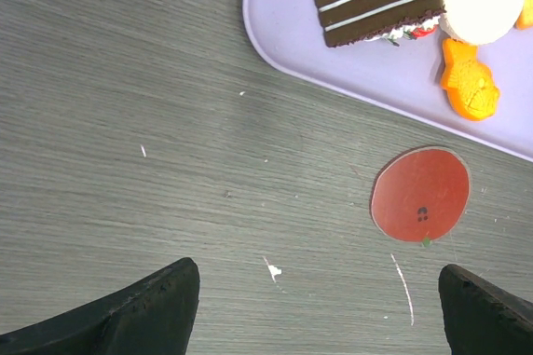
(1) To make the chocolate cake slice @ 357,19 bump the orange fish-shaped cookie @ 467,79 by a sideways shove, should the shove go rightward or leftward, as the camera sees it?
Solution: rightward
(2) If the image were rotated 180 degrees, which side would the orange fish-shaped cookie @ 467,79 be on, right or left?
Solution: left
